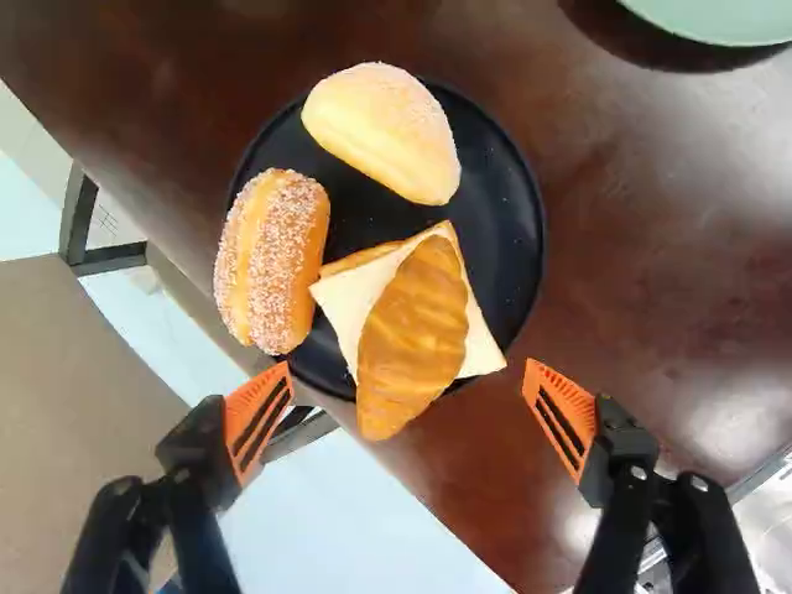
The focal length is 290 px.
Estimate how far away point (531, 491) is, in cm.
27.0
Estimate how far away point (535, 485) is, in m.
0.269
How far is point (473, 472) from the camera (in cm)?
27.3
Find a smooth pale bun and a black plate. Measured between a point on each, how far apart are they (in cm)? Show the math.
Smooth pale bun: at (373, 114), depth ≈ 17.3 cm
Black plate: at (493, 210), depth ≈ 22.3 cm
Offset in the image plane ≈ 9.4 cm
Depth offset = 22.3 - 17.3 = 5.0 cm
Distance = sqrt(offset in the image plane^2 + depth offset^2) = sqrt(9.4^2 + 5.0^2) = 10.6 cm
